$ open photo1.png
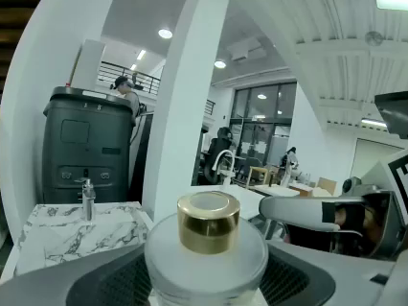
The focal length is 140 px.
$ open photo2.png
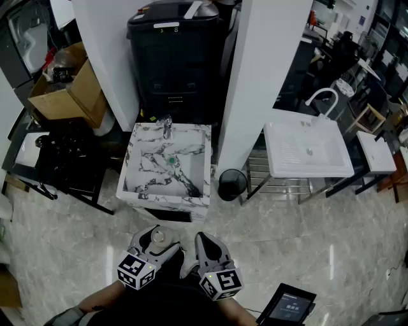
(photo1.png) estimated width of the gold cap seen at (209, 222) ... 3 cm
